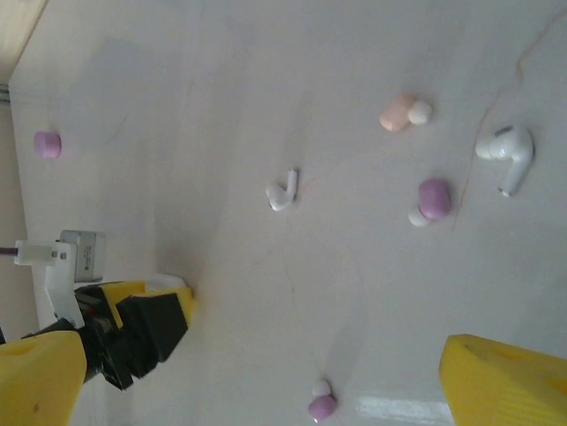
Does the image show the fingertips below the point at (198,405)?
No.
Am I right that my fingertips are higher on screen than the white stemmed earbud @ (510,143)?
No.
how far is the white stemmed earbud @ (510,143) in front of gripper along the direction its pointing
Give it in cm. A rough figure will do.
Something like 10 cm.
